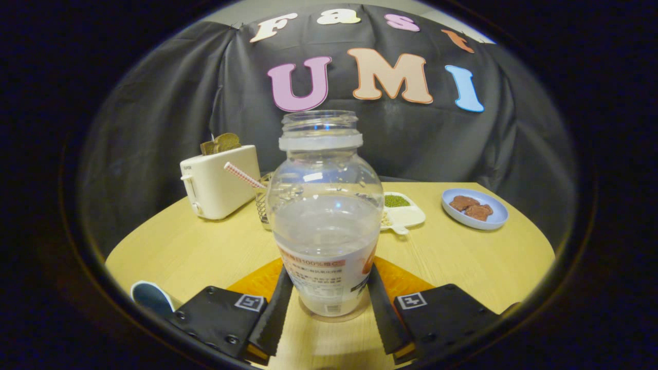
Looking at the spot at (259, 150) and the spot at (425, 285), the one further back is the spot at (259, 150).
The distance from the camera to the spot at (431, 292) is 6.5 cm.
As for the spot at (326, 236) and the spot at (416, 188), the farther away is the spot at (416, 188).
In this photo, of the spot at (282, 228) and the spot at (397, 128), the more distant one is the spot at (397, 128).
